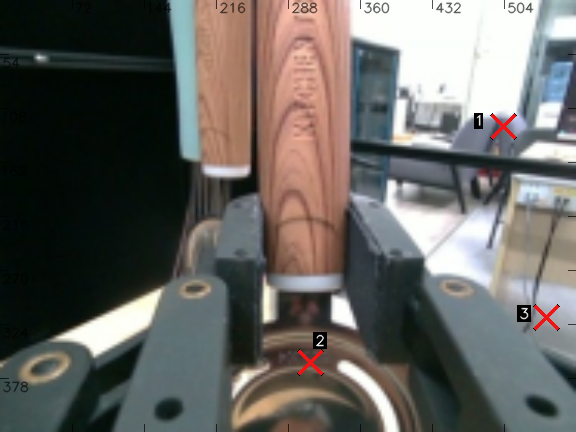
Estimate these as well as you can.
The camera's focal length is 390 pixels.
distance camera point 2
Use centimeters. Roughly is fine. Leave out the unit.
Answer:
9
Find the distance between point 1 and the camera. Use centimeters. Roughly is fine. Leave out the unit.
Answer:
279
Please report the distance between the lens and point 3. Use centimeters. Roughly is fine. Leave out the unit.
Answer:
178
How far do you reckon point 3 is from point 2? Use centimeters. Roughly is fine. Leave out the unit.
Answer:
209
